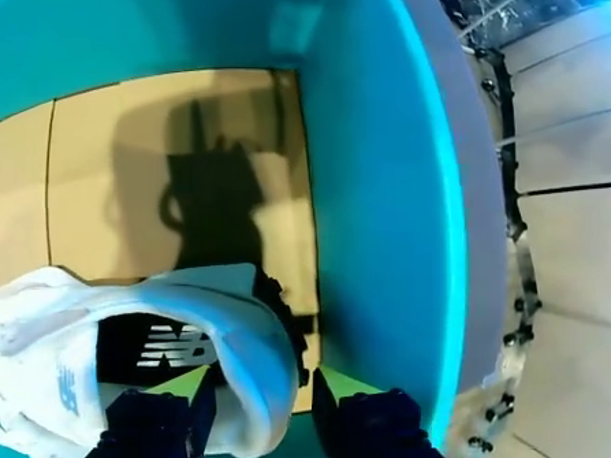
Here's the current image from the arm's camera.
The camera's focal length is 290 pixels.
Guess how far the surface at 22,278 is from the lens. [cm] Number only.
13.6
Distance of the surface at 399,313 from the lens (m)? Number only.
0.111
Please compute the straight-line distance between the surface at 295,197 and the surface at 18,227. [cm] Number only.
23.5
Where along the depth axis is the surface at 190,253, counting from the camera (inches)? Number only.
7.4
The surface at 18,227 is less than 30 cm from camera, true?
Yes.
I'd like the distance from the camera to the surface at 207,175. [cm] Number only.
19.5
